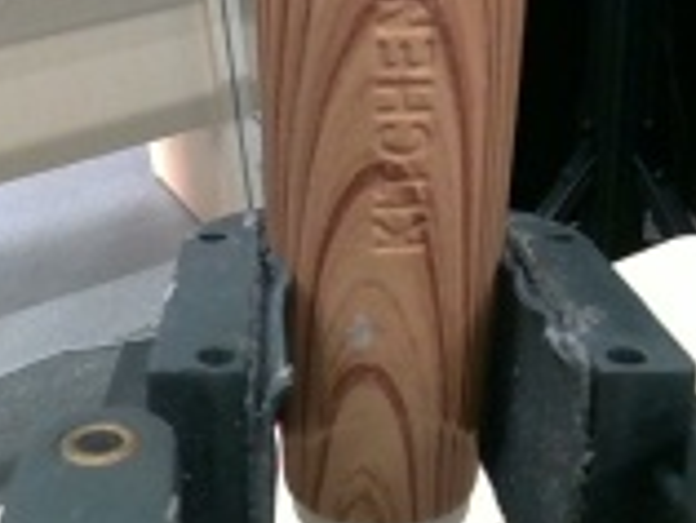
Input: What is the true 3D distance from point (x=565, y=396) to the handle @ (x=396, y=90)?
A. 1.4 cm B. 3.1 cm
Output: B
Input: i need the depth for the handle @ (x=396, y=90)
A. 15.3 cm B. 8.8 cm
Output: B
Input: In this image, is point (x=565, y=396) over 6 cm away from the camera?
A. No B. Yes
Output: B
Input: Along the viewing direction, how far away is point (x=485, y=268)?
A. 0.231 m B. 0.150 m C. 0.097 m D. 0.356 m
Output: C
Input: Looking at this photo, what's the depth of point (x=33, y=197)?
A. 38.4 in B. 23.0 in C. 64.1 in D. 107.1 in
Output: D
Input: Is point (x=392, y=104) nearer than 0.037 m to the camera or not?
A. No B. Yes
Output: A
